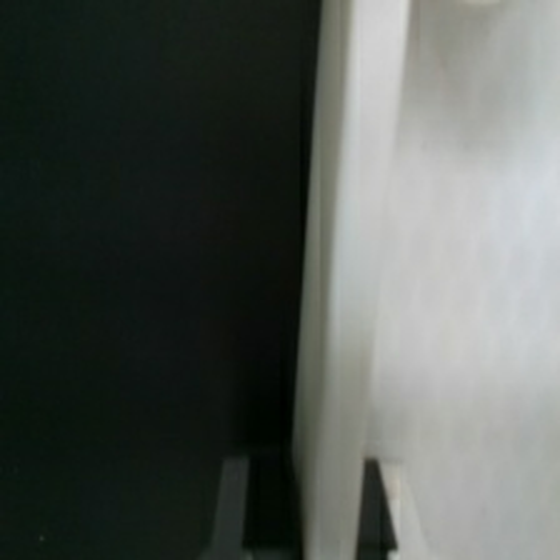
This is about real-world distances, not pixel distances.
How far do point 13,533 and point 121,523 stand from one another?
0.024 metres

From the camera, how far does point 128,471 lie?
93mm

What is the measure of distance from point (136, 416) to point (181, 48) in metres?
0.047

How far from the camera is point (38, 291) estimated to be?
0.085 m

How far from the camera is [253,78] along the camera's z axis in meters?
0.081

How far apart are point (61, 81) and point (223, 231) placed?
36 millimetres

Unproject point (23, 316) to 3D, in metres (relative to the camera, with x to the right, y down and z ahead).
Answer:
(-0.056, 0.005, 0.086)

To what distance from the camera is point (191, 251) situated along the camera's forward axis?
8.5cm

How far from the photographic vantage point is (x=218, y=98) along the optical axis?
81 millimetres

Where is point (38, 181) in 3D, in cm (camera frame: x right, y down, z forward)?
(-5.0, -1.1, 8.1)

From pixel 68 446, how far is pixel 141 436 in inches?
0.65

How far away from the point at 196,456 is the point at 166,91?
0.047 m

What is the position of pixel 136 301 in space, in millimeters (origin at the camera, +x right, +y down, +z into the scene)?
(-32, 3, 87)

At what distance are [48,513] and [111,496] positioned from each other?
0.049ft

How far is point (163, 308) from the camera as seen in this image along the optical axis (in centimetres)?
8.7

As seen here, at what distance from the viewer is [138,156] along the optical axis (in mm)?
82

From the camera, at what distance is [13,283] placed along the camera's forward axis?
0.084 meters

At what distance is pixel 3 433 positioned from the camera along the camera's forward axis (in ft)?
0.293
